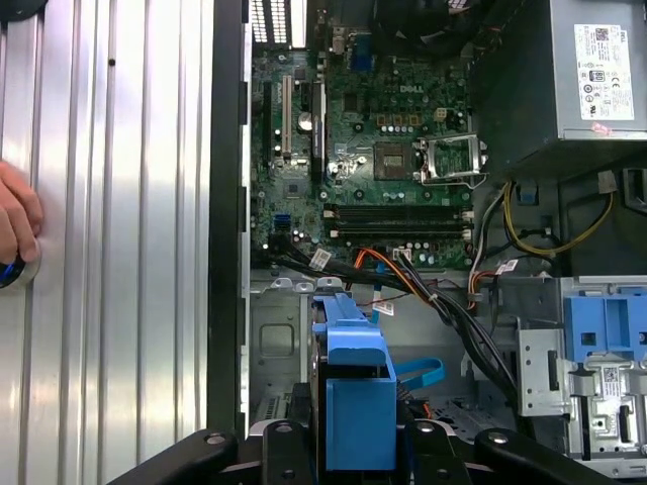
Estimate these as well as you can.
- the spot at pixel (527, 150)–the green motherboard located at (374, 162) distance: 15.3 centimetres
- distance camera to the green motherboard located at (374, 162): 44.0 centimetres
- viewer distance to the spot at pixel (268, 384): 42.6 centimetres
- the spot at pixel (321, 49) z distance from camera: 43.2 centimetres
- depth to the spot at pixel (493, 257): 44.7 centimetres
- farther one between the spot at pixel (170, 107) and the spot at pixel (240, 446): The spot at pixel (170, 107)
